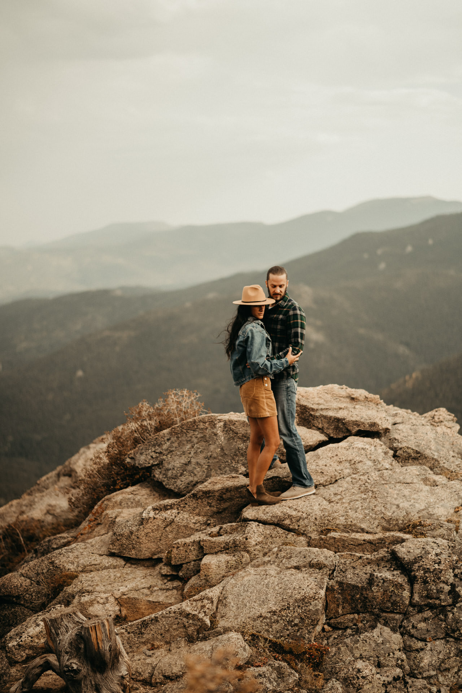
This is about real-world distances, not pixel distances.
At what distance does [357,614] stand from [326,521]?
60.9 inches

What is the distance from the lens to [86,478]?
36.8 ft

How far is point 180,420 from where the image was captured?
35.9 feet

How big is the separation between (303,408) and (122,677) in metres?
6.00

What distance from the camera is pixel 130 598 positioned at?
6602 millimetres

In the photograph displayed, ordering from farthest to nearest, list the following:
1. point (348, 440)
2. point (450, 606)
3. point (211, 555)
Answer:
point (348, 440) > point (211, 555) > point (450, 606)

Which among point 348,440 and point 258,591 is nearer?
point 258,591

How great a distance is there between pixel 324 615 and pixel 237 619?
0.97 meters

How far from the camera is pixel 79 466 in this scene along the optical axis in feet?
48.5

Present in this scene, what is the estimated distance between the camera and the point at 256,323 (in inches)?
250

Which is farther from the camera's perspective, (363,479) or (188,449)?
(188,449)

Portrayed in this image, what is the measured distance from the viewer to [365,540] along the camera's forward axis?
6.18m

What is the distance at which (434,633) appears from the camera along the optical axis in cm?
494

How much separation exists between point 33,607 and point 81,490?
12.4 ft

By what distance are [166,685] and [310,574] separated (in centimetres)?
194

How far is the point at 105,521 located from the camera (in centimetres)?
871

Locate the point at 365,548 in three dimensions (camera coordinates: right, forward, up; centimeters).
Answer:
(172, 612, -258)

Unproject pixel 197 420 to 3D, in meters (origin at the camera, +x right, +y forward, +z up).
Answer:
(-0.68, 9.89, -1.54)

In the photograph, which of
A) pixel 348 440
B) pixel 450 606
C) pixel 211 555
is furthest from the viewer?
pixel 348 440

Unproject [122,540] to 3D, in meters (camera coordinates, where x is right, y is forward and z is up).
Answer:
(-1.75, 7.68, -3.13)

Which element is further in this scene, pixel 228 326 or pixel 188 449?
pixel 188 449

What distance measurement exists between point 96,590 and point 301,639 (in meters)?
3.26

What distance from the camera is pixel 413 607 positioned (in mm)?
5152
